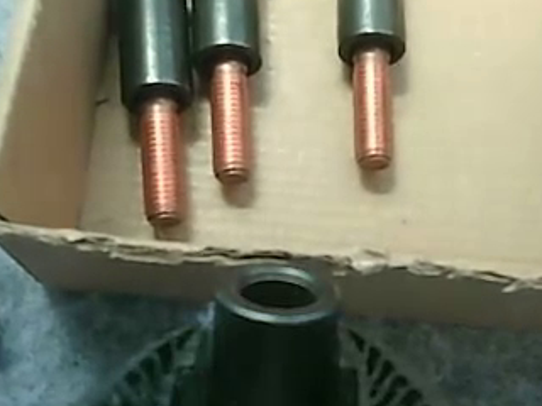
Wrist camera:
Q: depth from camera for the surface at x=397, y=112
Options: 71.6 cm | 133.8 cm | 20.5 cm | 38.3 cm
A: 20.5 cm
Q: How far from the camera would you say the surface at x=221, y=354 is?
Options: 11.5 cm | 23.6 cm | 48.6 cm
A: 11.5 cm
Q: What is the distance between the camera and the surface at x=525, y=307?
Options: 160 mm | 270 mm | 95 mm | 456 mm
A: 160 mm
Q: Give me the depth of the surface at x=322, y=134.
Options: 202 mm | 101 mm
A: 202 mm
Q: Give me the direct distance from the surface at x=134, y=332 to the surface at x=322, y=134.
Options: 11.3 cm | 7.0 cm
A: 7.0 cm
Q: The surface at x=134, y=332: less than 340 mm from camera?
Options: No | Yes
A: Yes
